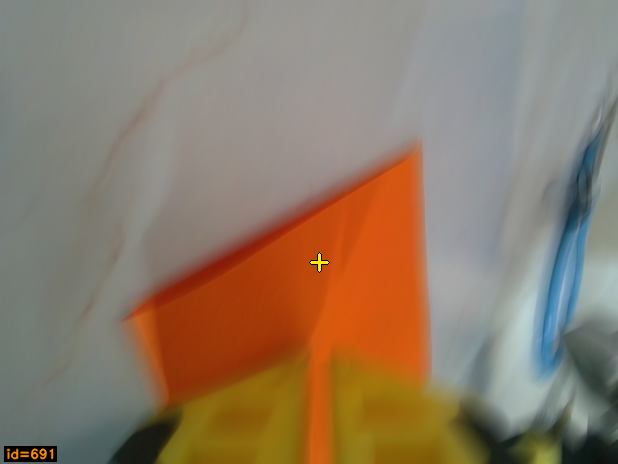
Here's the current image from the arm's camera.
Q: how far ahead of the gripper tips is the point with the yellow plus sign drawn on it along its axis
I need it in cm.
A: 1.4
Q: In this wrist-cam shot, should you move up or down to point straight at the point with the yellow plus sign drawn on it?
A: up
